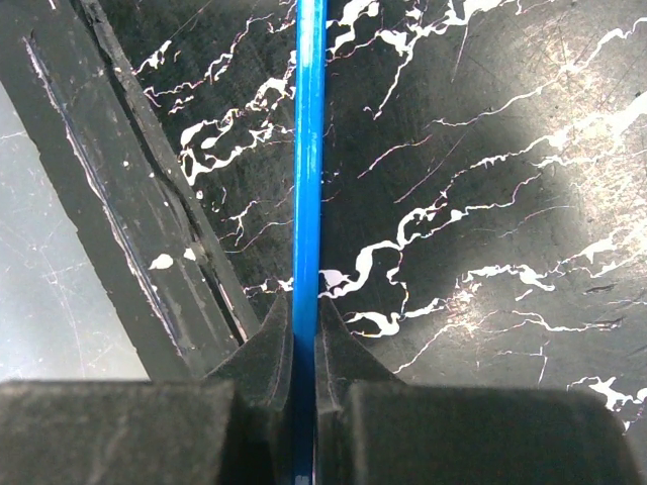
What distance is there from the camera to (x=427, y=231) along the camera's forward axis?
0.285 meters

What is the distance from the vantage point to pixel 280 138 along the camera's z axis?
1.018 feet

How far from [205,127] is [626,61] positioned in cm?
26.6

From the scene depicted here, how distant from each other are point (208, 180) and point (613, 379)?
304 millimetres

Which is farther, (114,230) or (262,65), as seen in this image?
(114,230)

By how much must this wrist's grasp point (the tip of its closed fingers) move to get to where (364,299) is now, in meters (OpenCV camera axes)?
(0.041, 0.022, 0.165)

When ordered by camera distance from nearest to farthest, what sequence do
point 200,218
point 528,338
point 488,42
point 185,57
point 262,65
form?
point 488,42 → point 528,338 → point 262,65 → point 185,57 → point 200,218

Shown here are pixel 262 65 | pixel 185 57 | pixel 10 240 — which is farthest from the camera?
pixel 10 240

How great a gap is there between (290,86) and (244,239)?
0.120m

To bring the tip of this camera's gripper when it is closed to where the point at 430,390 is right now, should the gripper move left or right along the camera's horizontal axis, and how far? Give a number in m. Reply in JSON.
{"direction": "right", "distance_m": 0.021}

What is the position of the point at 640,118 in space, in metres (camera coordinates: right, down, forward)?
(0.163, -0.064, 0.229)

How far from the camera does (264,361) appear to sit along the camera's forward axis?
88mm

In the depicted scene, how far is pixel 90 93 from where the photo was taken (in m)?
0.372

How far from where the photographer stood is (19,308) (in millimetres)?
488

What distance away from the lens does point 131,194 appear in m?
0.381

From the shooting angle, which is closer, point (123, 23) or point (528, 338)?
point (528, 338)

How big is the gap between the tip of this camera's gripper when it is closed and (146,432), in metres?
0.117

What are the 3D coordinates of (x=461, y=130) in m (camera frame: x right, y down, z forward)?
(0.082, -0.066, 0.263)

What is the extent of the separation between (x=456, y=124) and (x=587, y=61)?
71mm

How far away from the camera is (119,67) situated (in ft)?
1.160

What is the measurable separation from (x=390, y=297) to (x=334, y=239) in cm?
5.6

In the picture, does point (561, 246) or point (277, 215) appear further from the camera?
point (277, 215)

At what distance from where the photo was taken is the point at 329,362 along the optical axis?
3.48 inches

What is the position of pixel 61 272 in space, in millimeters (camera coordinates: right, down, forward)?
(-270, 31, 441)

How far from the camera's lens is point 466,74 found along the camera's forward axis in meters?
0.255

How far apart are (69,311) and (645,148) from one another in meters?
0.503

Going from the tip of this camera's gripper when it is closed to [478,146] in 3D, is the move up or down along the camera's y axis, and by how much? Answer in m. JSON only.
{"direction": "up", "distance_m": 0.076}
